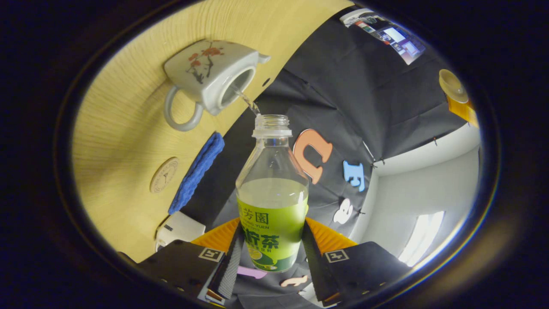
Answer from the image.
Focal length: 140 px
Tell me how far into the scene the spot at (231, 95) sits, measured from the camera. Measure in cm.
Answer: Its depth is about 11.1 cm.
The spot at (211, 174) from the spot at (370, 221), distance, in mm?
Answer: Approximately 2565 mm.
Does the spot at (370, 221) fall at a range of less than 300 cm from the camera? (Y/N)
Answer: Y.
